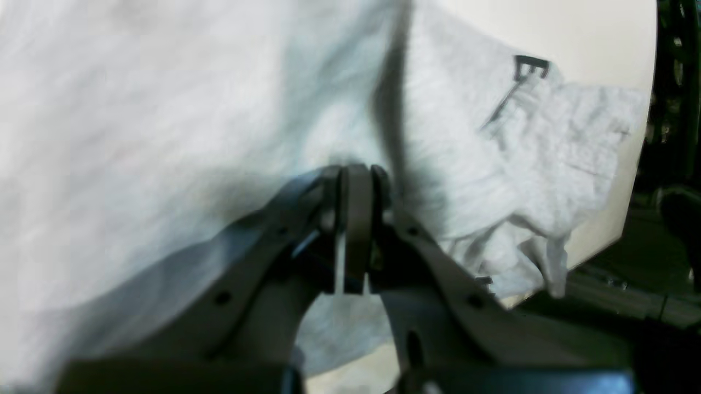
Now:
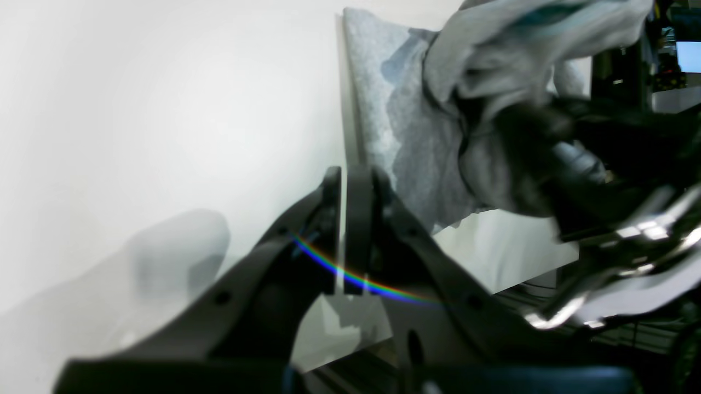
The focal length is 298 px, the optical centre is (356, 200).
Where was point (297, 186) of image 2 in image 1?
hidden
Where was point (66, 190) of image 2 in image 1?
out of view
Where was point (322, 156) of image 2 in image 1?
hidden
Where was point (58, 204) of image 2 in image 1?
out of view
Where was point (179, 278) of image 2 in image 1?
hidden
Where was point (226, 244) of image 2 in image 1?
hidden
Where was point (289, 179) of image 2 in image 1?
hidden
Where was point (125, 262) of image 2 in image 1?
hidden
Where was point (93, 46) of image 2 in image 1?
out of view
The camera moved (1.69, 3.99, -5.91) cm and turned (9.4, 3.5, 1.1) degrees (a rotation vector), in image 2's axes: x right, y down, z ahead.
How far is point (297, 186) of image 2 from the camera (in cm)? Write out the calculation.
Same point in image 1: hidden, so can't triangulate
Depth ≈ 18.6 cm
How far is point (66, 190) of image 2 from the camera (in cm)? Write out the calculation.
Same point in image 1: out of view, so can't triangulate
Depth ≈ 11.8 cm
